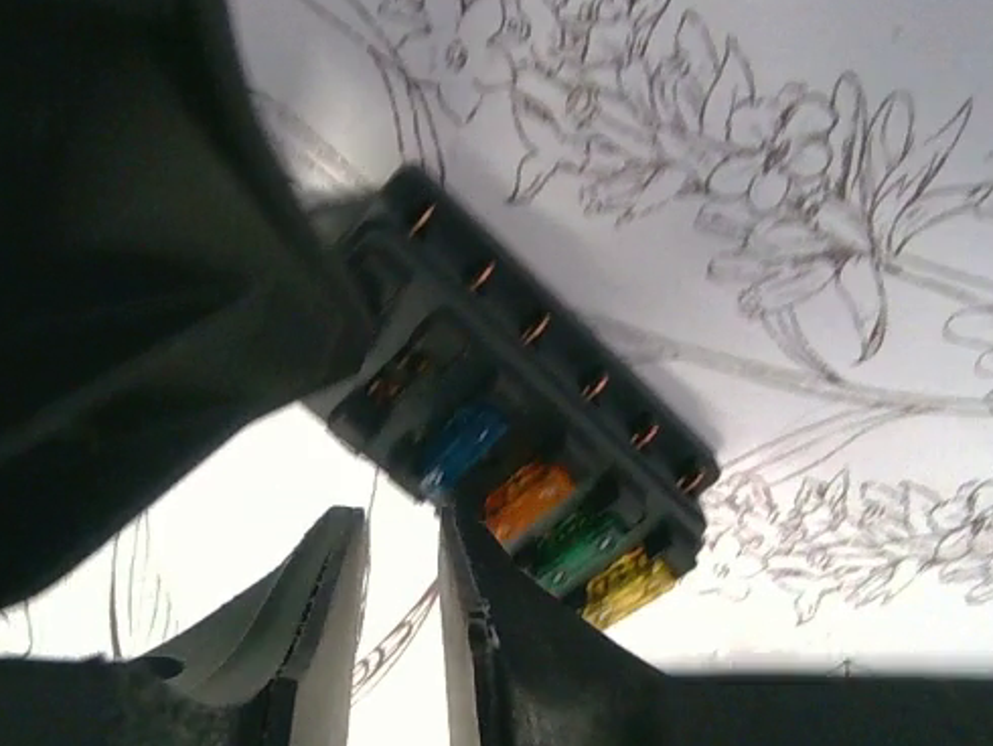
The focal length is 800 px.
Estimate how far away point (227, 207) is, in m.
0.09
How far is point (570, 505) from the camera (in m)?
0.15
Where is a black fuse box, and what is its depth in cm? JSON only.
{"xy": [479, 359], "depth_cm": 14.4}
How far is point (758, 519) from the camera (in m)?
0.19
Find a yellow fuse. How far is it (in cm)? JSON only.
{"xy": [637, 578], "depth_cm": 15.4}
